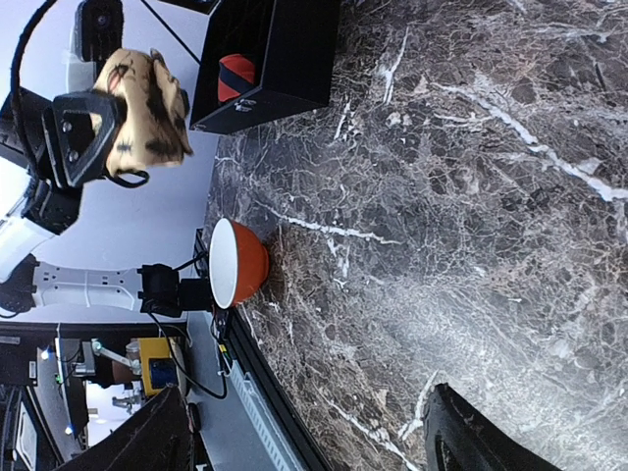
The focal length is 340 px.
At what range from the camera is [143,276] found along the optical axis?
21.10 inches

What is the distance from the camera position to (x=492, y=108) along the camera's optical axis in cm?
17.6

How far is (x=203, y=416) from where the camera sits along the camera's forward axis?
73.7 centimetres

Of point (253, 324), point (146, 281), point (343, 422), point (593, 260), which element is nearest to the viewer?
point (593, 260)

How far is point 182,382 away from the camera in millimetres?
785

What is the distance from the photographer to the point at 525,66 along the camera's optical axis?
0.501 feet

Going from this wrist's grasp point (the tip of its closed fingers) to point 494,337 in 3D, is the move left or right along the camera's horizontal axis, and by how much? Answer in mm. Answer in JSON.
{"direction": "right", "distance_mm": 112}

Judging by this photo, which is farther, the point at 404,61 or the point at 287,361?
the point at 287,361

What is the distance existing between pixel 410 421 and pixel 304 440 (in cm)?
17.7

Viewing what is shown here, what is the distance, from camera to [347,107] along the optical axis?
30.4cm

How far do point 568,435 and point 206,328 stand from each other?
2.214 ft

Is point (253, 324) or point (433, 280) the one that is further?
point (253, 324)

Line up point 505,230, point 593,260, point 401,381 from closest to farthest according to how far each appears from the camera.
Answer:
point 593,260 → point 505,230 → point 401,381

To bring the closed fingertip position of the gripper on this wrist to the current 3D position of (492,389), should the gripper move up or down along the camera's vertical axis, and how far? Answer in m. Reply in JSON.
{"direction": "down", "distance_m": 0.041}

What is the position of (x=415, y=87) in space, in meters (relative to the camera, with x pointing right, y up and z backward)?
(0.085, 0.113, -0.230)

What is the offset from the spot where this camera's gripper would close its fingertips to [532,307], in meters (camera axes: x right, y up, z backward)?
(0.125, 0.013, -0.059)

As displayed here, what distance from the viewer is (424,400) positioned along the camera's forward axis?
212mm

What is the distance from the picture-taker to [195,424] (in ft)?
2.503

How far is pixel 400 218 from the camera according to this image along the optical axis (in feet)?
0.800

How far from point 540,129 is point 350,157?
0.568ft

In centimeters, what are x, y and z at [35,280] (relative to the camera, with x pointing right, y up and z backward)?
(-43.0, -7.1, -41.5)

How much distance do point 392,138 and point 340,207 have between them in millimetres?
85

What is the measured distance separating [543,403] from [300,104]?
337 mm

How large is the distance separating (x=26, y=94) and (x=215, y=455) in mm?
787

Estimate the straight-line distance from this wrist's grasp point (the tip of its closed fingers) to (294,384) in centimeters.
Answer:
30.0

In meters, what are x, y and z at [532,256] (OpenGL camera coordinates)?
(0.125, -0.011, -0.156)

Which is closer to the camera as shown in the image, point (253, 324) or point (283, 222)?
point (283, 222)
